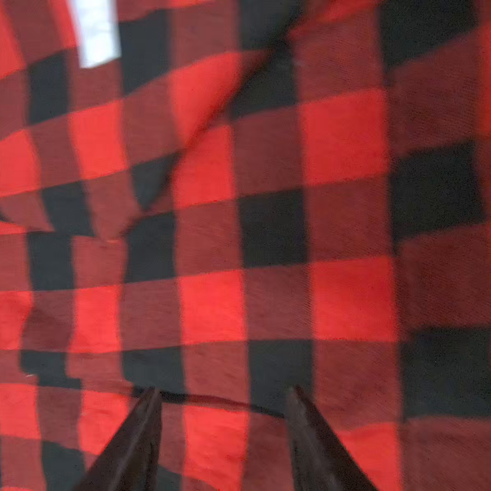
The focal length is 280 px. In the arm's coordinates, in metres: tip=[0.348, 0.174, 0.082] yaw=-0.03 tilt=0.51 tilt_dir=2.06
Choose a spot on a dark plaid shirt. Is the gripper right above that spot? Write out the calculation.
Dark plaid shirt: pixel (312, 198)
Going straight down, the gripper lands at: (247, 341)
Error right in the picture ≈ 0.034 m
Error up in the picture ≈ 0.072 m
Picture right, in the arm's axes = (cos(yaw), sin(yaw)) = (cos(-0.03), sin(-0.03)) = (1.000, -0.030)
Picture up, in the arm's axes = (-sin(yaw), cos(yaw)) = (0.030, 1.000)
Move = error right * picture right + error up * picture up = 0.034 * (1.000, -0.030) + 0.072 * (0.030, 1.000) = (0.036, 0.071) m
New position = tip + move = (0.348, 0.174) + (0.036, 0.071) = (0.384, 0.245) m
Distance to move = sqrt(0.036^2 + 0.071^2) = 0.080 m
Lined up (within 0.02 m)? 0.080 >= 0.02, so no
